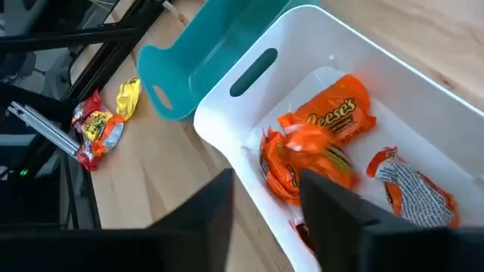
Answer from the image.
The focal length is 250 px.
In this picture, how far from the camera is the orange packet at (336, 109)?
A. 151 mm
B. 212 mm
B.
How far should you strafe to line up with the orange packet at (336, 109)?
A. right 67 mm
B. left 67 mm
A.
